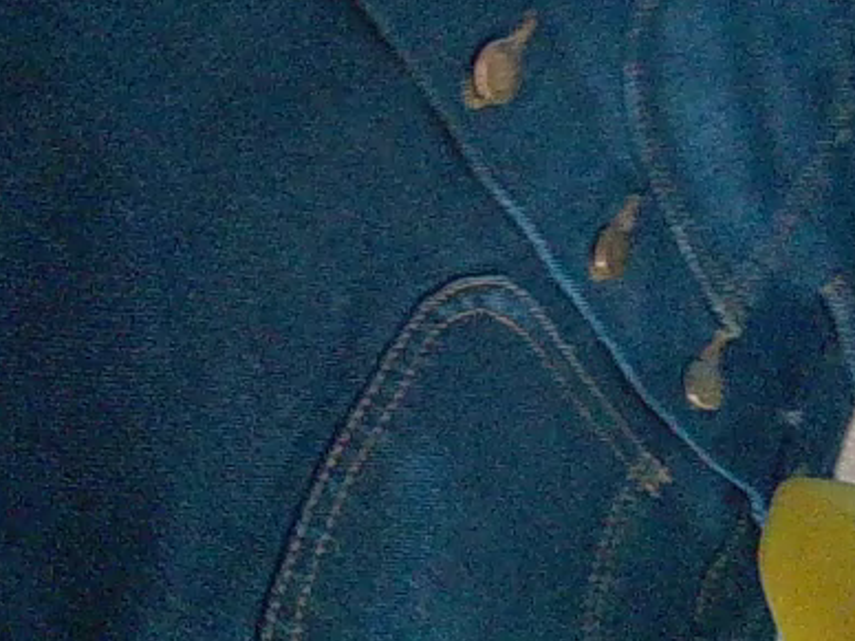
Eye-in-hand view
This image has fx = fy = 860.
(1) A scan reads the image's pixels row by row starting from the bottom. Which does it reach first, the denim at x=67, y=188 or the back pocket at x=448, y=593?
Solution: The back pocket
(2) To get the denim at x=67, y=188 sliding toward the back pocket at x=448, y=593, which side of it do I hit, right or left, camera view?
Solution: Left
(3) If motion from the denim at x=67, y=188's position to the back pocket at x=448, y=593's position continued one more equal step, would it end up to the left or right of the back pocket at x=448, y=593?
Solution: Right
